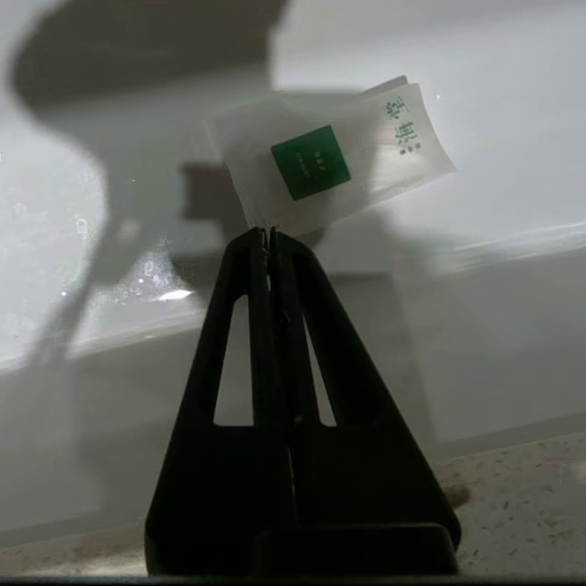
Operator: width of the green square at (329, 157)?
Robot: about 2.8 cm
